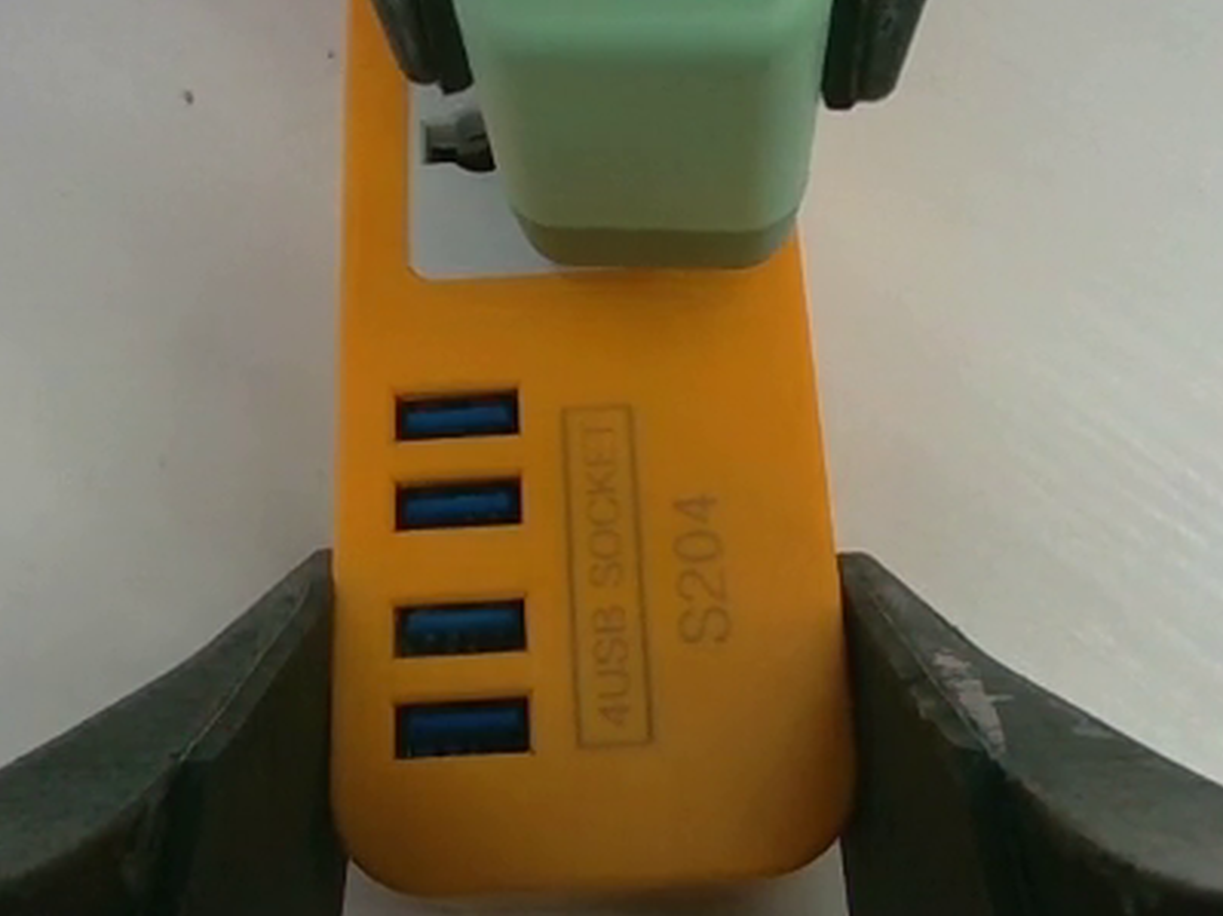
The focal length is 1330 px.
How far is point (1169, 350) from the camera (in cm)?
17.0
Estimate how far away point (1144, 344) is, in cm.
17.0
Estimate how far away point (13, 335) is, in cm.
16.9
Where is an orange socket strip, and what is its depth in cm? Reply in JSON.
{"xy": [593, 681], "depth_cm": 12.2}
